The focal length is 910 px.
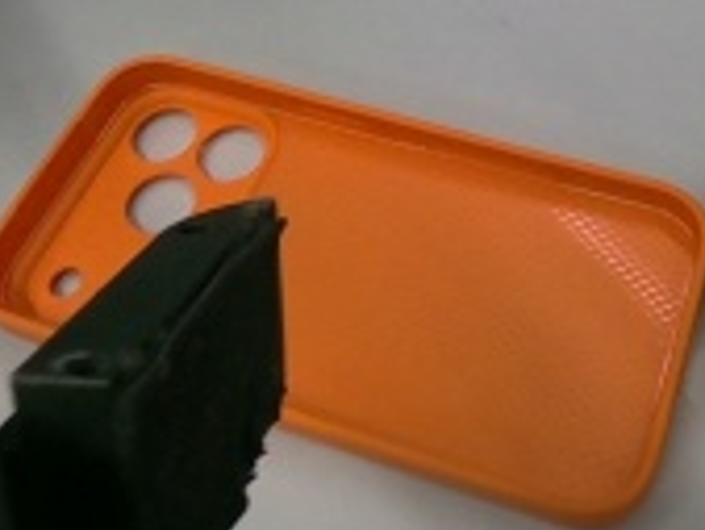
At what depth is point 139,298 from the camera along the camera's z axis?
0.083m

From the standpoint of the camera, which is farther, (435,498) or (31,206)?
(31,206)

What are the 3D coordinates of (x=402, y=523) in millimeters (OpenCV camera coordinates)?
(11, 50, 181)

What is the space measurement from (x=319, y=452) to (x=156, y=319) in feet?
0.392

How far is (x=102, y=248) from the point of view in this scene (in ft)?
0.741

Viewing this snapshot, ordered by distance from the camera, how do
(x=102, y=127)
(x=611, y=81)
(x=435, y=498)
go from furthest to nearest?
(x=102, y=127)
(x=611, y=81)
(x=435, y=498)

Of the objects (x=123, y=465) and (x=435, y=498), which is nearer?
(x=123, y=465)

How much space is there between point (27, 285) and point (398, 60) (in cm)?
10.4

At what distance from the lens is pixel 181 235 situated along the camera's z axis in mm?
95

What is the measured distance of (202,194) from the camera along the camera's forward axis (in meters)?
0.228

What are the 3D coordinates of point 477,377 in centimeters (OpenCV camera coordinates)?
(2.7, 2.3, 19.0)

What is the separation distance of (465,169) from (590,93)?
0.126 ft

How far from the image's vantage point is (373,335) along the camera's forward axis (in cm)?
20.0

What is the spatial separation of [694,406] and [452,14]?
0.405 feet

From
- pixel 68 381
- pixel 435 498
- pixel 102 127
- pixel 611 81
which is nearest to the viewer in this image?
pixel 68 381

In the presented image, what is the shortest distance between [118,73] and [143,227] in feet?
0.139

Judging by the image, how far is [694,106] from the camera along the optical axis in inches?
8.25

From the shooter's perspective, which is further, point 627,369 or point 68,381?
point 627,369

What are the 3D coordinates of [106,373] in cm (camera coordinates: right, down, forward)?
(-1.8, 0.8, 7.2)

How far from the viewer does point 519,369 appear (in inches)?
7.41

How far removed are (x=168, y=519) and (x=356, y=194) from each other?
0.147 m

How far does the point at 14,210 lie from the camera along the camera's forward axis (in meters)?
0.225

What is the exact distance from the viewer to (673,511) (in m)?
0.169
